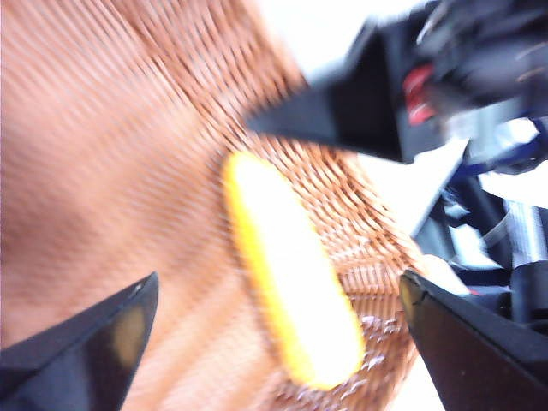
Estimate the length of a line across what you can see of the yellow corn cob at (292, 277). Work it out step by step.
Actual span: about 16.4 cm
Edge pixels: (239, 152), (338, 383)
Span in pixels = sqrt((338 - 239)^2 + (383 - 152)^2) = 251 px
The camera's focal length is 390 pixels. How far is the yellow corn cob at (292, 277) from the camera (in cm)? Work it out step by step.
Distance from the camera = focal length * actual span / span in pixels = 390 * 16.4 / 251 = 25.5 cm
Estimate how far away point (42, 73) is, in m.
0.205
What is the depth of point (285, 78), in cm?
22.9
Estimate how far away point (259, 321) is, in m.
0.274
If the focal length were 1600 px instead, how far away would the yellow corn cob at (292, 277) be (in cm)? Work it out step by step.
Distance from the camera = focal length * actual span / span in pixels = 1600 * 16.4 / 251 = 104.5 cm
